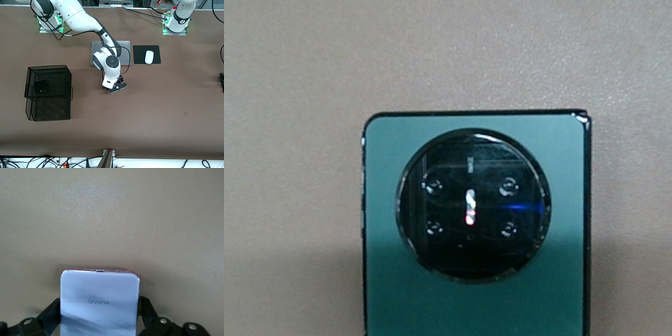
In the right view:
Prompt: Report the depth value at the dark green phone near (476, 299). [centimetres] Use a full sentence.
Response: Along the camera's viewing axis, the dark green phone near (476, 299) is 13.8 centimetres out.

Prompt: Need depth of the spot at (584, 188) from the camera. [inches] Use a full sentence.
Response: In camera coordinates, the spot at (584, 188) has a depth of 5.3 inches.

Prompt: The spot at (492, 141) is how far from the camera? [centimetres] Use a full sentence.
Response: The spot at (492, 141) is at a depth of 13.7 centimetres.

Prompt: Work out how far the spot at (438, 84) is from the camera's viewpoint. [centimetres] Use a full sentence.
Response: In this image, the depth of the spot at (438, 84) is roughly 15.5 centimetres.

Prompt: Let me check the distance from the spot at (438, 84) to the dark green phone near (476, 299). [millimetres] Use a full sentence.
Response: The Euclidean distance from the spot at (438, 84) to the dark green phone near (476, 299) measures 70 millimetres.

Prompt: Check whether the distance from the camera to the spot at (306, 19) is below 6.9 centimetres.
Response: no

